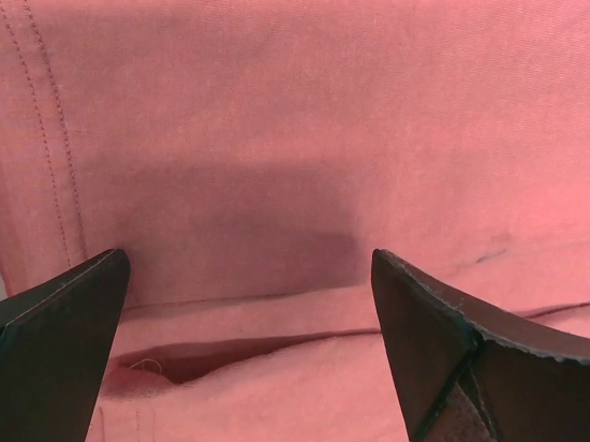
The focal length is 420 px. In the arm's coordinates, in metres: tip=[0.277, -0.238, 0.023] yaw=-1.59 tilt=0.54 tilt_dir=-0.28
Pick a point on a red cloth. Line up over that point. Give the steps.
Red cloth: at (250, 118)
Spot straight below the gripper: (244, 243)
Error right in the image ≈ 0.002 m
Error up in the image ≈ 0.048 m
Image right, in the arm's axes = (cos(yaw), sin(yaw)) = (cos(-1.59), sin(-1.59)) = (-0.019, -1.000)
Image up, in the arm's axes = (-sin(yaw), cos(yaw)) = (1.000, -0.019)
Move = error right × image right + error up × image up = 0.002 × (-0.019, -1.000) + 0.048 × (1.000, -0.019) = (0.048, -0.003) m
Goal = tip + move = (0.277, -0.238) + (0.048, -0.003) = (0.325, -0.241) m
Distance to move = √(0.048² + (-0.003)²) = 0.048 m
Lined up before moving (within 0.02 m)? 0.048 ≥ 0.02, so no
